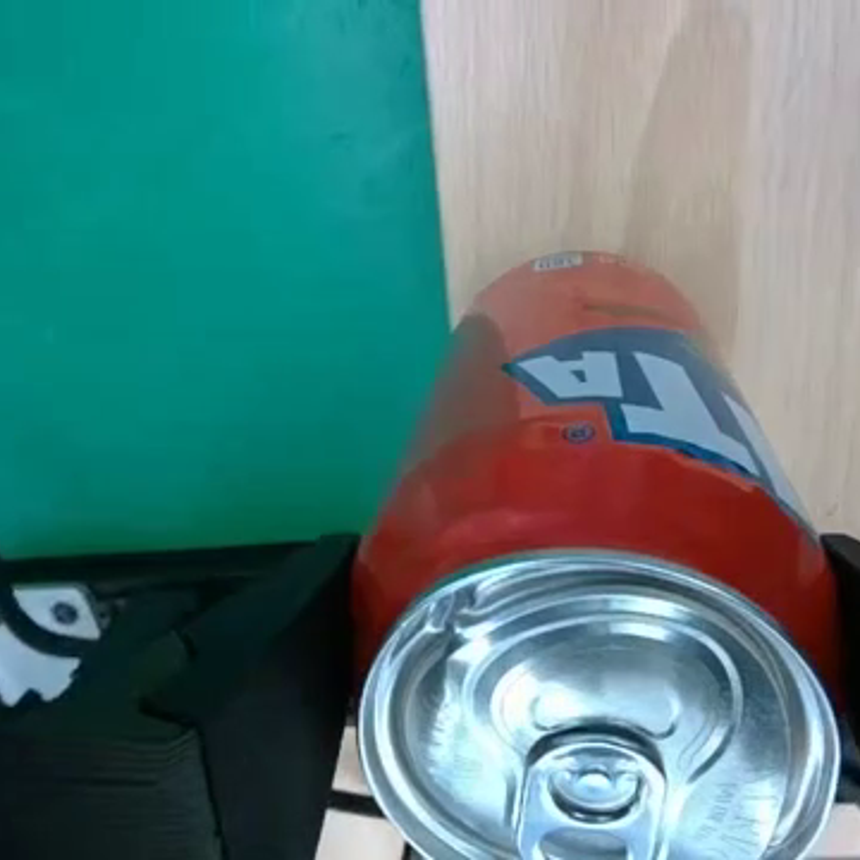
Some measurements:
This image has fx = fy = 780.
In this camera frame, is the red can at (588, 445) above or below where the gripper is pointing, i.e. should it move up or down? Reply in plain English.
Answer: To face the red can at (588, 445) head-on, the arm should shift in its camera frame up.
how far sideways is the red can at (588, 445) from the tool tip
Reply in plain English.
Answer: Taken left-right from the claw, the red can at (588, 445) is located 0.002 meters to the left.
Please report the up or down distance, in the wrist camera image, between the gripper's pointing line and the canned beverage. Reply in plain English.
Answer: From the hand camera's perspective, the canned beverage is offset from the gripper centerline by 0.017 meters up.
